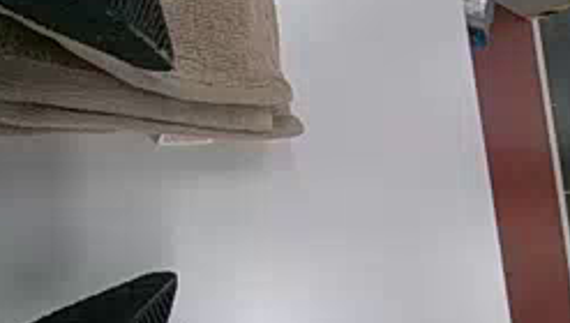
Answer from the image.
The estimated distance from the white table seen at (384, 241) to the surface at (234, 245) is 11.5 cm.
Relative to the surface at (197, 95), the surface at (568, 169) is further back by 259.0 cm.
A straight line from the surface at (568, 169) to the surface at (557, 241) would be 53.1 cm long.
Relative to the camera, the white table seen at (384, 241) sits at a depth of 32.0 cm.
For the surface at (557, 241) versus the surface at (234, 245), closer to the camera is the surface at (234, 245).
From the lens, the surface at (294, 252) is about 27.1 cm away.
The distance between the lens and the surface at (370, 88) is 33.6 cm.
From where the picture was taken, the surface at (241, 118) is about 24.5 cm away.
